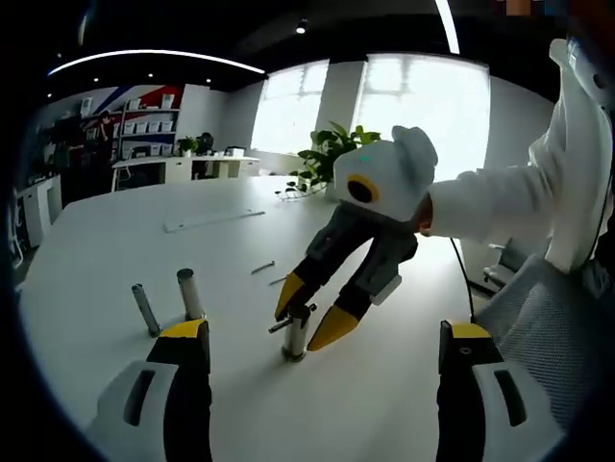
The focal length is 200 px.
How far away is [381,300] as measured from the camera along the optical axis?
0.157m

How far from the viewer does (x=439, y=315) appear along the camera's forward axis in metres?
0.272

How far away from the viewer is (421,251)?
52.6 cm

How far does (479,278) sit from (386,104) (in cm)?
252.3

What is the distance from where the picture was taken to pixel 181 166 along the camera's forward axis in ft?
7.060

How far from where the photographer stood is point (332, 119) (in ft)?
8.680

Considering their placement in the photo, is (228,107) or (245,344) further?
(228,107)

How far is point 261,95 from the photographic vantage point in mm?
3517

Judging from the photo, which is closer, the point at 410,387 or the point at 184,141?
the point at 410,387

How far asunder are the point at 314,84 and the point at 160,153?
368.6 cm

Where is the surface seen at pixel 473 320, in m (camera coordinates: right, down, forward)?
(0.265, 0.147, 0.257)

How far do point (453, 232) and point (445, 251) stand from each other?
45.5 centimetres

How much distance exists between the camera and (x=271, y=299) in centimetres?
25.7

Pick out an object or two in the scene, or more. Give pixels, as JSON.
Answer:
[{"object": "potted plant", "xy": [332, 155]}]

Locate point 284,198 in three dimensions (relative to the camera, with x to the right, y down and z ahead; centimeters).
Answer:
(-13.7, -14.1, 77.5)

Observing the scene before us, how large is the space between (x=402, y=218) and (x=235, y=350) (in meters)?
0.199

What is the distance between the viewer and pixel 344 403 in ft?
0.448

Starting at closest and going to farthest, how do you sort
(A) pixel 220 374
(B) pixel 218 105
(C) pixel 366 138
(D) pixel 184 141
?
(A) pixel 220 374
(C) pixel 366 138
(D) pixel 184 141
(B) pixel 218 105
